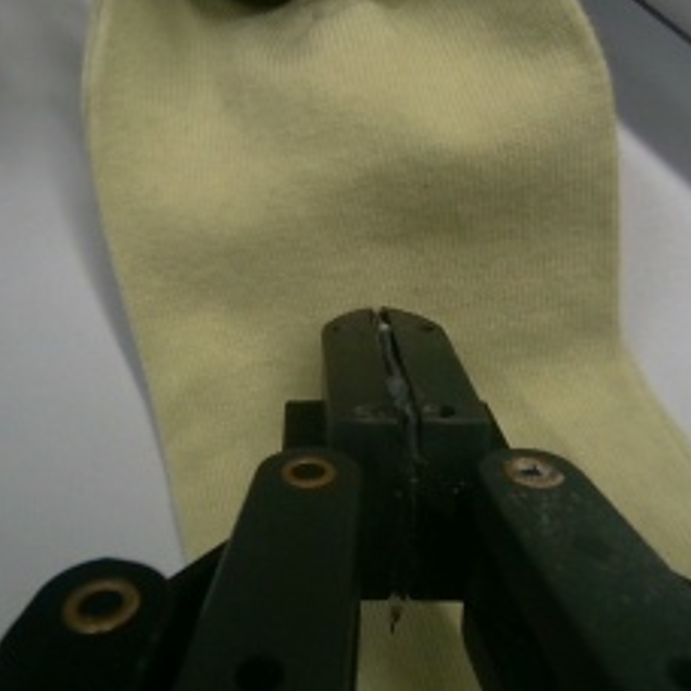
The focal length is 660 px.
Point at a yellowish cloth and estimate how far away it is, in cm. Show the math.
Location: (434, 92)
Edge pixels: (141, 344), (617, 223)
Size in the image = √((617 − 141)² + (344 − 223)²) = 491 px
Physical size ≈ 8.2 cm
Depth = focal length × physical size ÷ size in the image = 660 × 8.2 ÷ 491 = 11.0 cm
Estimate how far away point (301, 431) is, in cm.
8.5
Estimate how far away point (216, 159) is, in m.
0.122
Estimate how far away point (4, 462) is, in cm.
11.5
